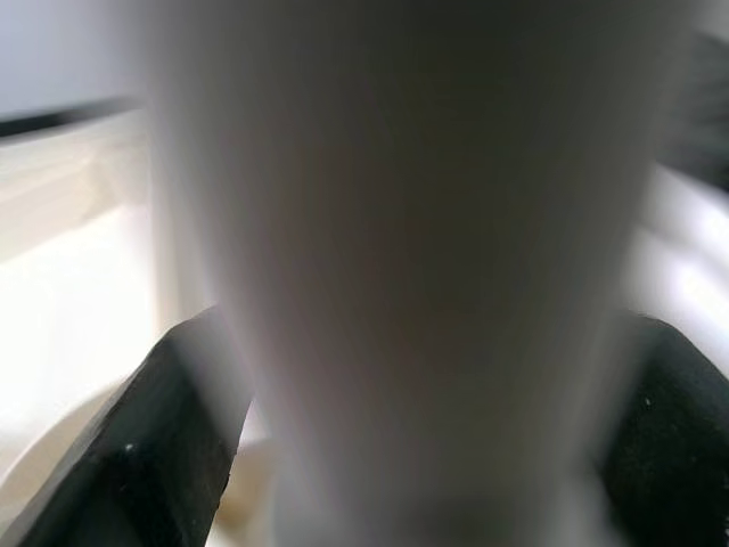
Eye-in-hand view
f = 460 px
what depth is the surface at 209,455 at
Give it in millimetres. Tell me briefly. About 73 mm from the camera.
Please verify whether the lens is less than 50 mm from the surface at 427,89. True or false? False.
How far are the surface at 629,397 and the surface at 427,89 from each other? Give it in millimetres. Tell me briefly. Straight line: 65 mm.
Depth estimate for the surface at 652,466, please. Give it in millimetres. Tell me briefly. About 66 mm.
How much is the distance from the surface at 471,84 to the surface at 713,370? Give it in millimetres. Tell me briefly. I get 62 mm.
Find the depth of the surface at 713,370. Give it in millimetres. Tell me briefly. About 62 mm.
